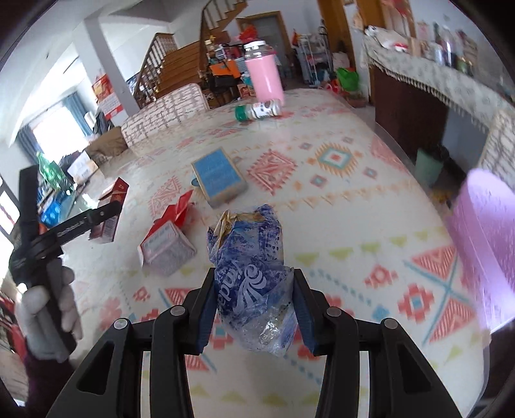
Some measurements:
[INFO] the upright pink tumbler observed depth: 0.367 m
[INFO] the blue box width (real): 0.054 m
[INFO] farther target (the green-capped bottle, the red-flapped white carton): the green-capped bottle
